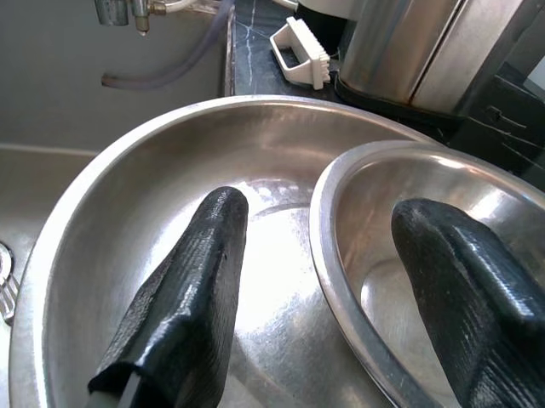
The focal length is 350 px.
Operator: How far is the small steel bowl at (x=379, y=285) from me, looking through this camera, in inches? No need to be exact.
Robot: 5 in.
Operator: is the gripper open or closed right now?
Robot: it's open
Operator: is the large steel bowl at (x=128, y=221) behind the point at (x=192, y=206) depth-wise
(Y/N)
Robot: N.
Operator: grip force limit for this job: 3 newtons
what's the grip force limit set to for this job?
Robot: the grip force limit is 3 newtons.
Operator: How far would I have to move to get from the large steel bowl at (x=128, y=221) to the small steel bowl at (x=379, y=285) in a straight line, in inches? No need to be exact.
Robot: 4 in.
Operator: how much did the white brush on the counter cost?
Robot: i can't tell its price from a photo.
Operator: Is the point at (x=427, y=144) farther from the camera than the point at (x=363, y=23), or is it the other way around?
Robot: The point at (x=363, y=23).
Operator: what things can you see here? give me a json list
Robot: ["large metal bowl", "smaller metal bowl", "black gripper fingers", "white scrub brush", "sink", "hose", "dark countertop", "shiny metal container"]
